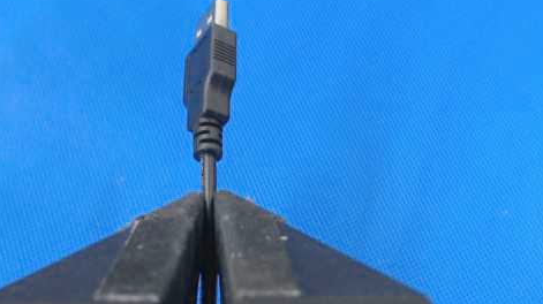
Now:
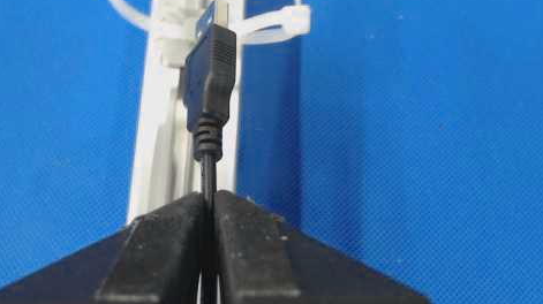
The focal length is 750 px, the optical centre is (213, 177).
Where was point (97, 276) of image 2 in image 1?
on the gripper
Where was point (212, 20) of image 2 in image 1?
moved
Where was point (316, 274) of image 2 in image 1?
on the gripper
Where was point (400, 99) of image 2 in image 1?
out of view
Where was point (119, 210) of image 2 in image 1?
out of view
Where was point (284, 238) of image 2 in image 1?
on the gripper
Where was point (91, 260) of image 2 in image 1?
on the gripper
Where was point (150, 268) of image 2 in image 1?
on the gripper
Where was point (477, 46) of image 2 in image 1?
out of view
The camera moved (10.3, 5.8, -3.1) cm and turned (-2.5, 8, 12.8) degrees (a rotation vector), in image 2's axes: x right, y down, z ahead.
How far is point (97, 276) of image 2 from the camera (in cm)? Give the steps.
Same point in image 1: it moves with the camera, so can't triangulate
Estimated depth ≈ 9.2 cm
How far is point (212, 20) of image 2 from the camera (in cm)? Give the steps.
Same point in image 1: it moved, so can't triangulate
Estimated depth ≈ 17.4 cm
